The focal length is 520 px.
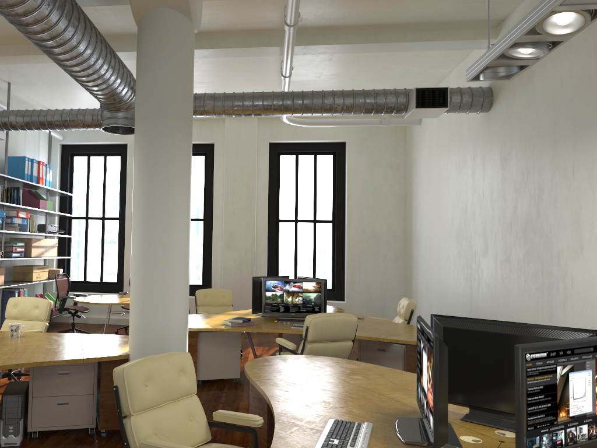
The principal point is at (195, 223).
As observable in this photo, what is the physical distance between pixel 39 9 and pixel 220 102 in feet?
11.2

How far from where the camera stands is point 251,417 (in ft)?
9.79

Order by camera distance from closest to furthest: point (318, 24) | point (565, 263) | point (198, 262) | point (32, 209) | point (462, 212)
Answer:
point (565, 263)
point (318, 24)
point (462, 212)
point (32, 209)
point (198, 262)

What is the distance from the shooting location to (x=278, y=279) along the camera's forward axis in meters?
6.79

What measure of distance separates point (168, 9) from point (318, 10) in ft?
7.67

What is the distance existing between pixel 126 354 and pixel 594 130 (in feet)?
14.5

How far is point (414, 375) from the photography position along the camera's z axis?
3873mm

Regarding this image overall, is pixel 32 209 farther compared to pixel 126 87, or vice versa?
pixel 32 209

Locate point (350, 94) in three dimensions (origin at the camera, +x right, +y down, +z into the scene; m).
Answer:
(1.99, -1.67, 6.65)

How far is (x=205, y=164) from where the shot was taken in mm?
11360

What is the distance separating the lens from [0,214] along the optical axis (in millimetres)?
8391

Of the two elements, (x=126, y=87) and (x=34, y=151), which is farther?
(x=34, y=151)

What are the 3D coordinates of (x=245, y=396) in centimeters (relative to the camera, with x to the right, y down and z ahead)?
(57, 195, 586)

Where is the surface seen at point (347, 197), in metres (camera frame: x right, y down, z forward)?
(3.12, -0.54, 10.58)

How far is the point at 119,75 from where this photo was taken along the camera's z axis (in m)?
5.58

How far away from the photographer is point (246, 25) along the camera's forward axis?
641 cm

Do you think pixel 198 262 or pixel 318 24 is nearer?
pixel 318 24

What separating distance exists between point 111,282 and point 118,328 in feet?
5.75

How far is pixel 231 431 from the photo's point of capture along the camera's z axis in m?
4.72

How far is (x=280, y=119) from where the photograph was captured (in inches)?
428

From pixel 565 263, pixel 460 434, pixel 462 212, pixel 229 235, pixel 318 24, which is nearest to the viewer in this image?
pixel 460 434

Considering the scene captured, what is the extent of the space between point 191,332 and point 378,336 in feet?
6.92

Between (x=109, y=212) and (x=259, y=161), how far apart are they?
769cm
